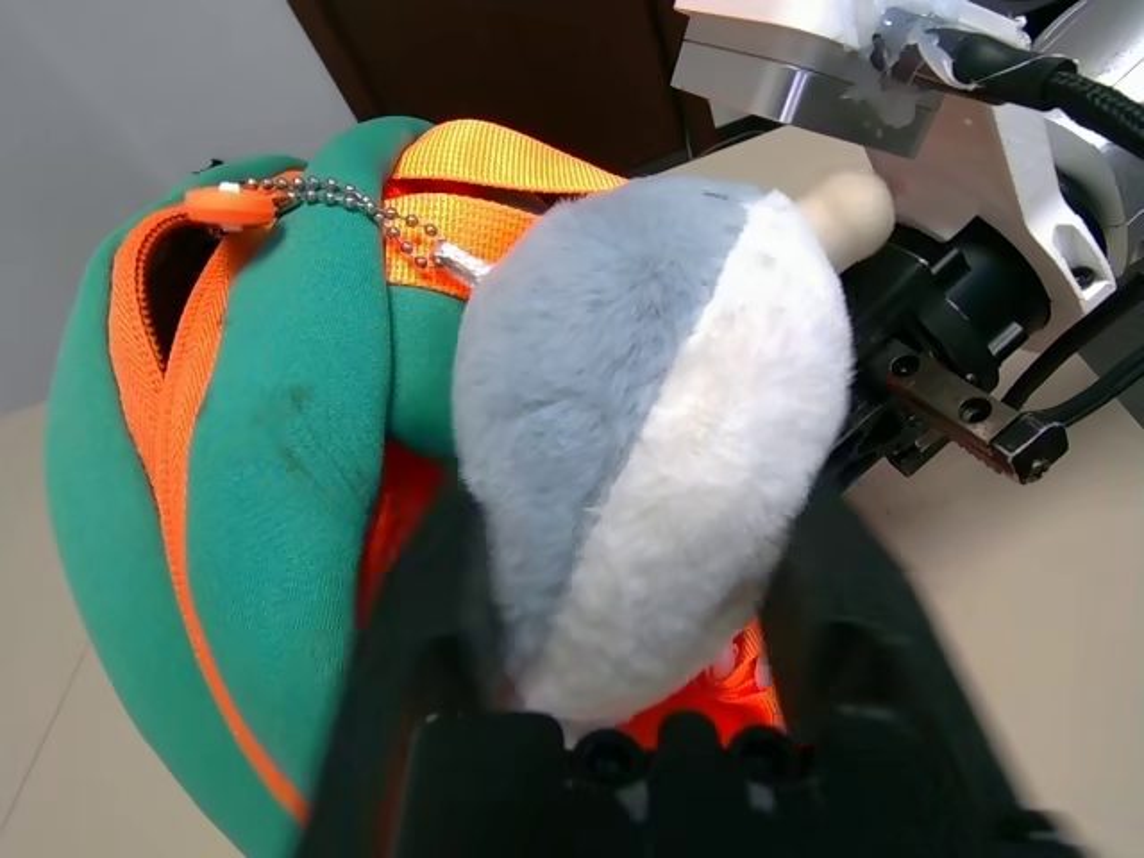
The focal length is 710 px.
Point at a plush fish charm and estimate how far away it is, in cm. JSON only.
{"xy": [662, 429], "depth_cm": 9.1}
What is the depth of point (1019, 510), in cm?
28.7
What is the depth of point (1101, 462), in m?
0.288
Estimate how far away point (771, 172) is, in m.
0.507
